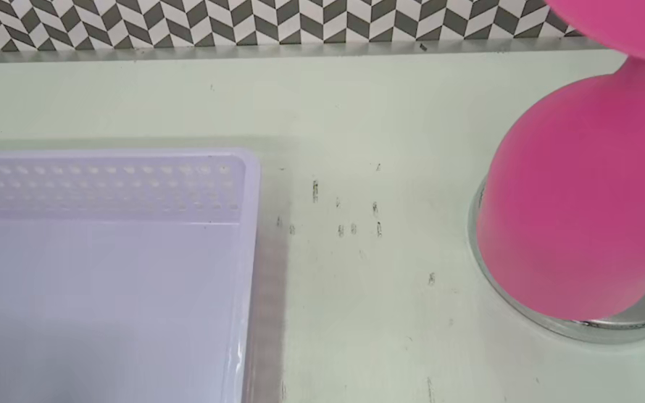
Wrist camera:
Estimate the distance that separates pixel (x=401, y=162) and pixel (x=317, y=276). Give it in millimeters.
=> 127 millimeters
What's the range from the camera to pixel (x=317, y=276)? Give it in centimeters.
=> 38.2 centimeters
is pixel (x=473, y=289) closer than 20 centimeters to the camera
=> nope
